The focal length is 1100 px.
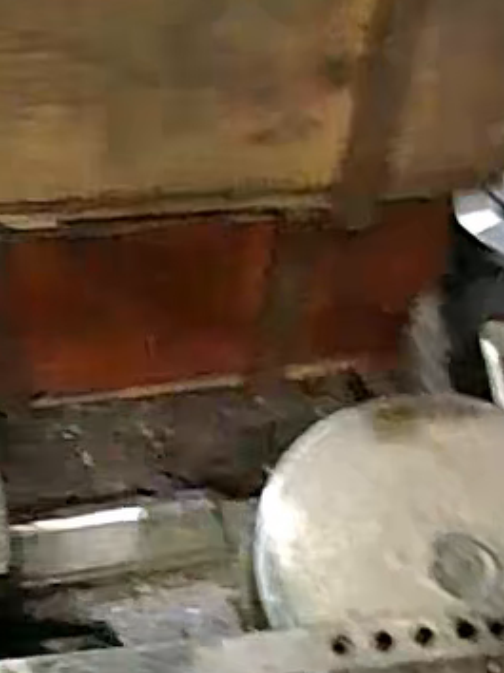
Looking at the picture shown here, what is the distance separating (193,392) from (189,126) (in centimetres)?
21.5

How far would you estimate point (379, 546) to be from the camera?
0.50 m

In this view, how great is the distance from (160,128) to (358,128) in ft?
0.33

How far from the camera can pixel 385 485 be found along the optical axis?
0.52 metres

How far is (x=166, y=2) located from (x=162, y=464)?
303 millimetres

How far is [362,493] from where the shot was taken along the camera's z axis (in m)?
0.52

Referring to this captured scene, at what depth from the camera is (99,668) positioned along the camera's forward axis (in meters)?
0.44

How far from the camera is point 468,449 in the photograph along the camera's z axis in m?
0.54

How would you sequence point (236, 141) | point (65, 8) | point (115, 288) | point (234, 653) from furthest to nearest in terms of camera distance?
1. point (115, 288)
2. point (236, 141)
3. point (65, 8)
4. point (234, 653)

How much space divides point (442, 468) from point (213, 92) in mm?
213

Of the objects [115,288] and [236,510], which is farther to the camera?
[115,288]

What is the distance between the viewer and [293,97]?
0.54 metres

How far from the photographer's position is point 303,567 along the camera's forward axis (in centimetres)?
49.3

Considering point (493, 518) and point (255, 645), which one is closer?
point (255, 645)

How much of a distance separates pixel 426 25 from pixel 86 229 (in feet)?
0.67

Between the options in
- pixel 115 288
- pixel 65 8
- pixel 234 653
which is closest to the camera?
pixel 234 653

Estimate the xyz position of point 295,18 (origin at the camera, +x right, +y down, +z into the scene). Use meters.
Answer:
(0.020, -0.146, 0.514)

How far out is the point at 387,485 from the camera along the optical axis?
523 mm

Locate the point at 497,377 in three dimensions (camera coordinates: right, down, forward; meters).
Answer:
(0.157, 0.027, 0.714)

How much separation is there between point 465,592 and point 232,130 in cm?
24.9

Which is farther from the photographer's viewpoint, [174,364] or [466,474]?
[174,364]

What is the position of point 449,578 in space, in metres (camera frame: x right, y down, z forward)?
(0.089, 0.110, 0.498)

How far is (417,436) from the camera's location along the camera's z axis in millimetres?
544
